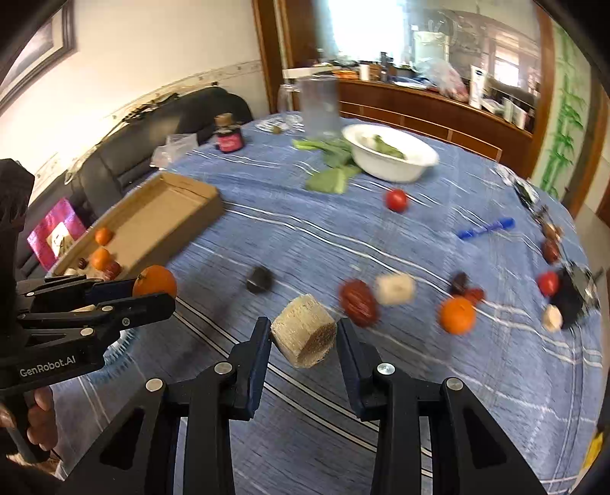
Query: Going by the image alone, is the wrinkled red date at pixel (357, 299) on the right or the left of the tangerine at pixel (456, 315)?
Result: Left
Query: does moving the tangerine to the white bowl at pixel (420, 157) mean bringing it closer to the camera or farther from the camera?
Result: Farther
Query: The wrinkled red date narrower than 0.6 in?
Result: No
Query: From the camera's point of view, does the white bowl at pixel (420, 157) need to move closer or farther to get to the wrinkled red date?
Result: Closer
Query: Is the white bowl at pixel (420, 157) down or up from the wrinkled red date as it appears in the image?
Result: Up
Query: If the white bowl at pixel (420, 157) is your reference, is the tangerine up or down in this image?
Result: Down
